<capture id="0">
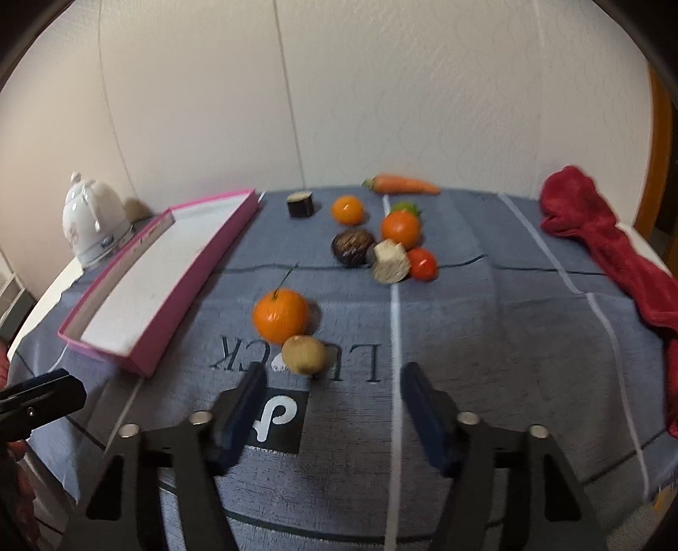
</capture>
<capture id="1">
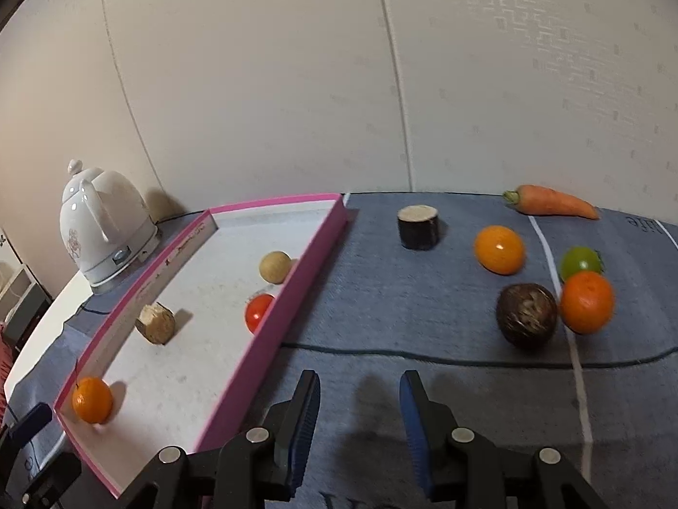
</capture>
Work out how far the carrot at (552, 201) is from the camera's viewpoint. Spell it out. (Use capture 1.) Twenty-three centimetres.
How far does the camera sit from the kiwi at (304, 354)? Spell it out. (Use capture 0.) Fifteen centimetres.
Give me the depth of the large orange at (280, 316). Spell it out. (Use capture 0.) Seventeen centimetres.
